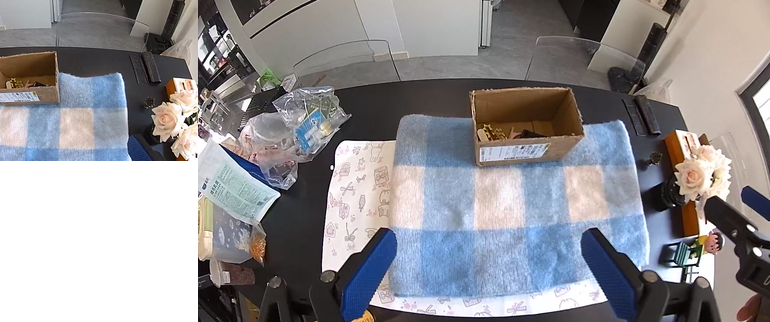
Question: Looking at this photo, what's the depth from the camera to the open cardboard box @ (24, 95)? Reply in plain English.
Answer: Approximately 37.9 cm.

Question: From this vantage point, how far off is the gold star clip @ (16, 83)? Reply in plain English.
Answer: It's 46.6 cm away.

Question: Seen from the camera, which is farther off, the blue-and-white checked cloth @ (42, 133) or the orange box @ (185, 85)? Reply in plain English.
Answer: I think the orange box.

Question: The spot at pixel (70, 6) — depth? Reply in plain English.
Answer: The spot at pixel (70, 6) sits about 199.7 cm away.

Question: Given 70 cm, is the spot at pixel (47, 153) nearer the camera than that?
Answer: Yes.

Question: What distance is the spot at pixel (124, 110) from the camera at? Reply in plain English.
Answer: I'd estimate 49.2 cm.

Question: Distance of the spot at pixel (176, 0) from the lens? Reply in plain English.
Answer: It's about 122.1 cm away.

